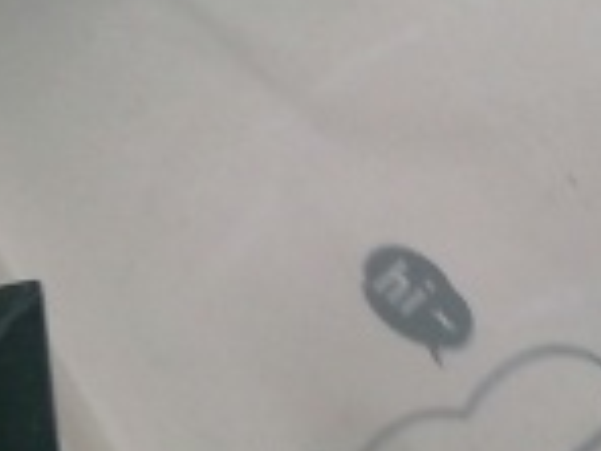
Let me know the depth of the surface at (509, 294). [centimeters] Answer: 20.2 centimeters.
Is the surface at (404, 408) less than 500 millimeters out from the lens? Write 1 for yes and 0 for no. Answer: 1
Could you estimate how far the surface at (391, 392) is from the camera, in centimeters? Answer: 19.4 centimeters.
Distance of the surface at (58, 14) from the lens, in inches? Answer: 11.1 inches.
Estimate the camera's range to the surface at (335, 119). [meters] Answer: 0.240 meters.
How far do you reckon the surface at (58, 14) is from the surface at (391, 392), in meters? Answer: 0.165 meters.
